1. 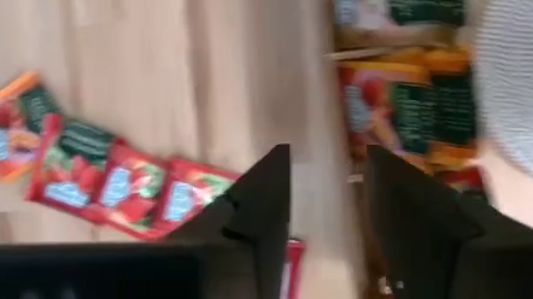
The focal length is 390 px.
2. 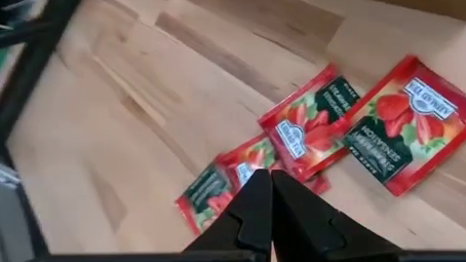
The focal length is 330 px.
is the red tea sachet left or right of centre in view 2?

right

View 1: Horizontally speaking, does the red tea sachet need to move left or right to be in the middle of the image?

right

